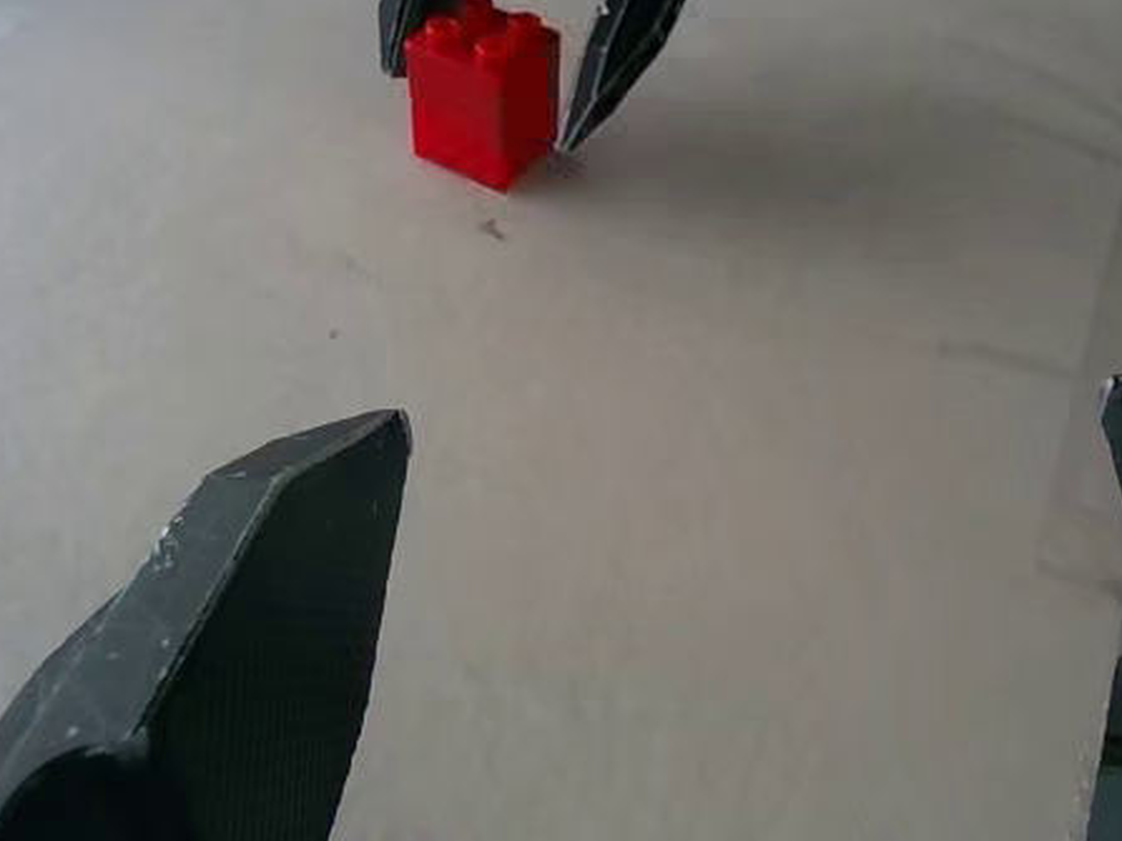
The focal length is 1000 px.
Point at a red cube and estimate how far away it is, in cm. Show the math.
Pixel: (483, 91)
Endpoints: (407, 94), (558, 94)
Size in pixels = 558 - 407 = 151 px
Physical size ≈ 4.1 cm
Depth = focal length × physical size / size in pixels = 1000 × 4.1 / 151 = 27.2 cm
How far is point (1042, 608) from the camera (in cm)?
20.2
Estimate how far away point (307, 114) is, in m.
0.293
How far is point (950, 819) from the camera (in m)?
0.173
